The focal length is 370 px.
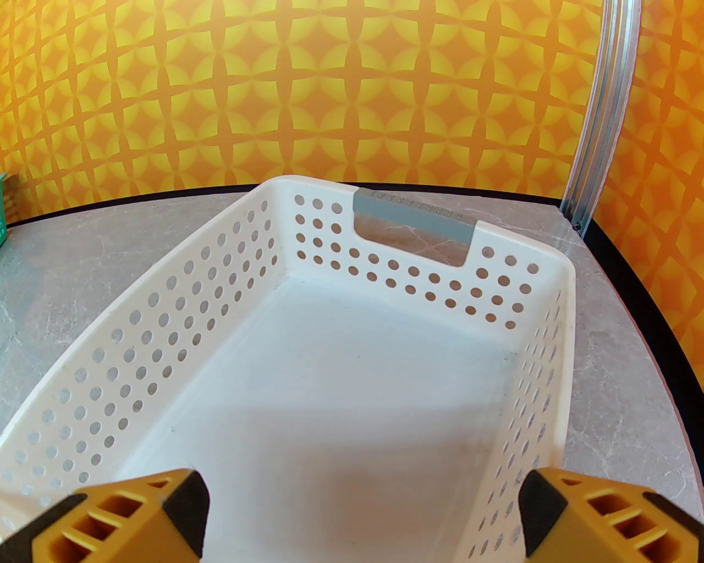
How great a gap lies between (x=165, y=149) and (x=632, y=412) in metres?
0.560

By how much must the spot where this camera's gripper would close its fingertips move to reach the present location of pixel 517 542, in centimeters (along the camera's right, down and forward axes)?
(5.3, 3.4, 0.7)

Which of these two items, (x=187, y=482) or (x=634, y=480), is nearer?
(x=187, y=482)

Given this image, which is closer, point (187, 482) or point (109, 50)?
point (187, 482)

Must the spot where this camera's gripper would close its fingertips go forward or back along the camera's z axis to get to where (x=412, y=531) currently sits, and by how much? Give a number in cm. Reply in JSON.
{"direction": "forward", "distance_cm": 6.9}

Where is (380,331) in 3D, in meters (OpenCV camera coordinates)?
(0.016, 0.020, 0.253)

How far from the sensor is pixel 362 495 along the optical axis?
0.173 meters

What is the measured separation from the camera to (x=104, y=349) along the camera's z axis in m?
0.150

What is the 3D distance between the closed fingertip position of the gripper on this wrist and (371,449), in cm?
10.8

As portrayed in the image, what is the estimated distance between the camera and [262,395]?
0.216 meters

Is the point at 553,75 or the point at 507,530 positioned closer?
the point at 507,530

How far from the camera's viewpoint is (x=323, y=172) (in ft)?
1.404

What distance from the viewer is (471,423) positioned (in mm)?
203

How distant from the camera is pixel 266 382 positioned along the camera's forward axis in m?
0.222

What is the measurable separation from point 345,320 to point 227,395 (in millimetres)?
96

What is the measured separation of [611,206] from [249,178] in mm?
467

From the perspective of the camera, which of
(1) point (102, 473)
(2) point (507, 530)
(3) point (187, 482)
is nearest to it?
(3) point (187, 482)

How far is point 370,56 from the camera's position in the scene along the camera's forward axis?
0.330 meters

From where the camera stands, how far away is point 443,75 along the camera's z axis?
13.43 inches

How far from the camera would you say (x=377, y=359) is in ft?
0.779

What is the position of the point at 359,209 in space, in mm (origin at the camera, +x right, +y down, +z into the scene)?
(2, -60, 234)

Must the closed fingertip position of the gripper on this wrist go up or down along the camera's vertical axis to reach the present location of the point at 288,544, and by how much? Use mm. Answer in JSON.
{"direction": "down", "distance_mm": 71}

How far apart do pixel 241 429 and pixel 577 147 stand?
0.488 m

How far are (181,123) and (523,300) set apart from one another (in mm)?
416

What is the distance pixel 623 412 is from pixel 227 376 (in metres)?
0.279

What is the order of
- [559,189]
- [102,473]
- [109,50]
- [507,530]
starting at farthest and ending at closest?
[559,189] > [109,50] > [102,473] > [507,530]

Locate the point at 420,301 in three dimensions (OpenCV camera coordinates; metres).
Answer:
(0.043, -0.001, 0.254)
